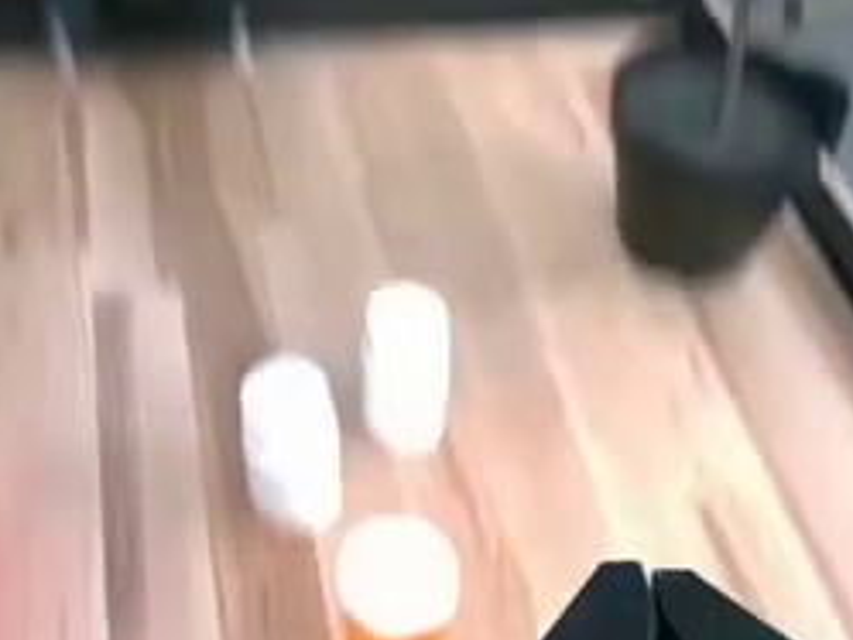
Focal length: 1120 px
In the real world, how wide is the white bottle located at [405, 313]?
Something like 3.8 cm.
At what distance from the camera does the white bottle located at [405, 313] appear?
I'd say 49.2 cm.
